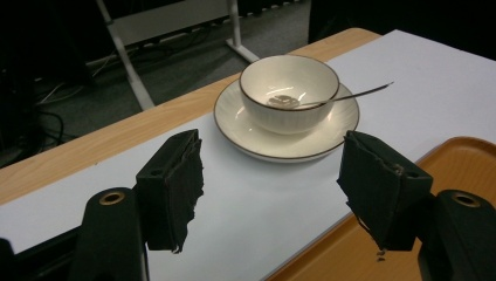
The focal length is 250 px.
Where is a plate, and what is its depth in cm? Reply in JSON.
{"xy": [270, 146], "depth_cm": 31.1}
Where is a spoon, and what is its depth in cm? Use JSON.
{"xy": [287, 100], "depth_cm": 33.4}
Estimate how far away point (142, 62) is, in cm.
185.1
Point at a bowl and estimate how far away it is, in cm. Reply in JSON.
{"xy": [291, 75], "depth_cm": 33.6}
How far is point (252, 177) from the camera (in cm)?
28.9
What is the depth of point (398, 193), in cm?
7.0
